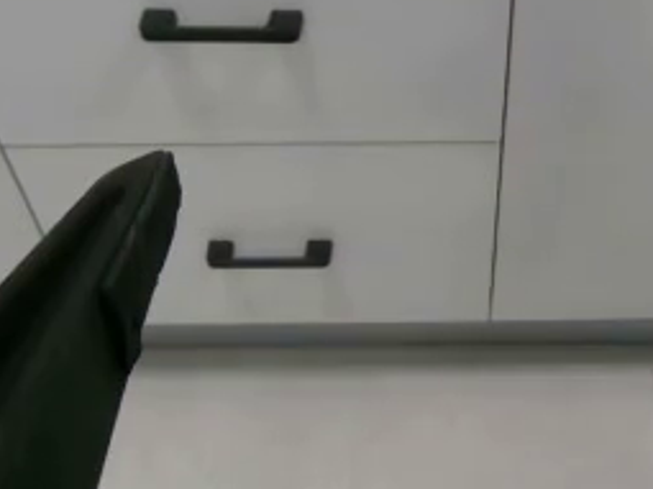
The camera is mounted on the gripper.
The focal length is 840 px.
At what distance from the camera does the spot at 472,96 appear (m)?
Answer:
0.577 metres
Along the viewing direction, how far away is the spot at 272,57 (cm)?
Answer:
57.0 centimetres
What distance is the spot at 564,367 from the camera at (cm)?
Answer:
82.3 centimetres
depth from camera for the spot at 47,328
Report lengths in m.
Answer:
0.103 metres
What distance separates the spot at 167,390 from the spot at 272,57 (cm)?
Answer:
40.4 centimetres
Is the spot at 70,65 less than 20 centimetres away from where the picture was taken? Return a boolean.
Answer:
false
